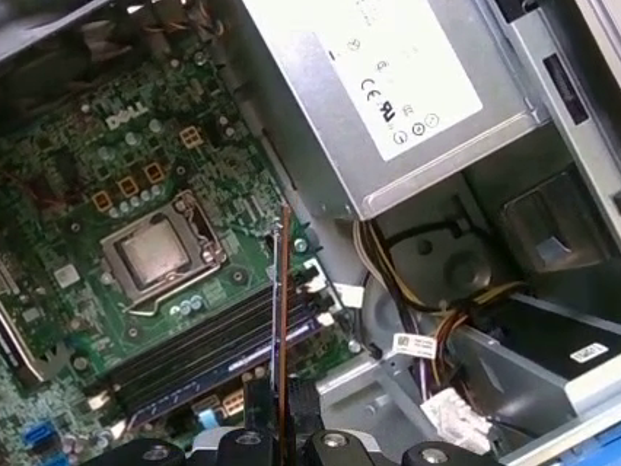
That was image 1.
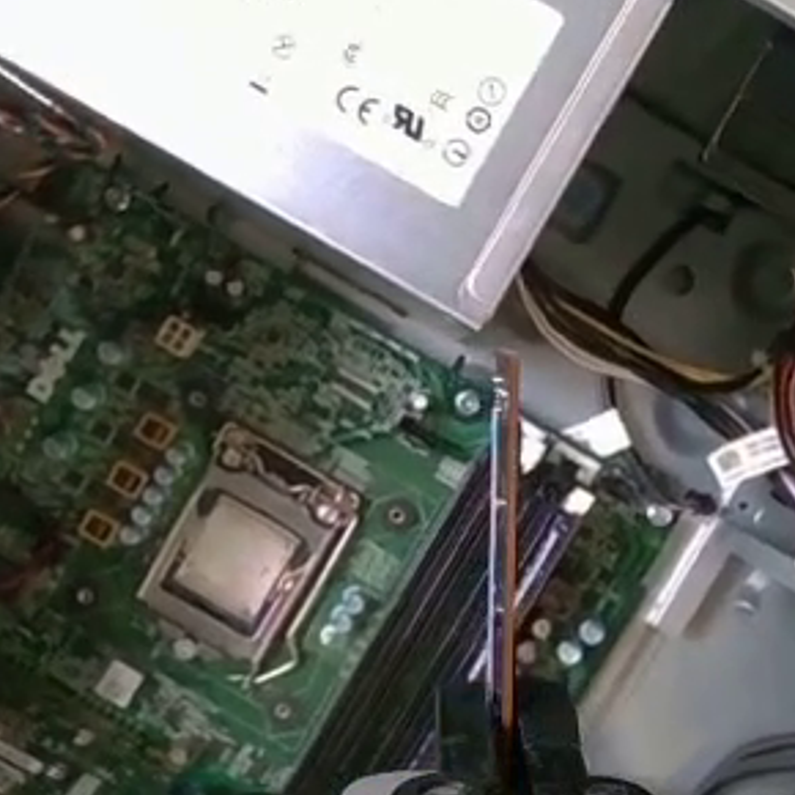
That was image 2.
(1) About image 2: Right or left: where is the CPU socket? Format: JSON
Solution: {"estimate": "left"}
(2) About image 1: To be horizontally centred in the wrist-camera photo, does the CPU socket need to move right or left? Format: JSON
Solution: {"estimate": "right"}
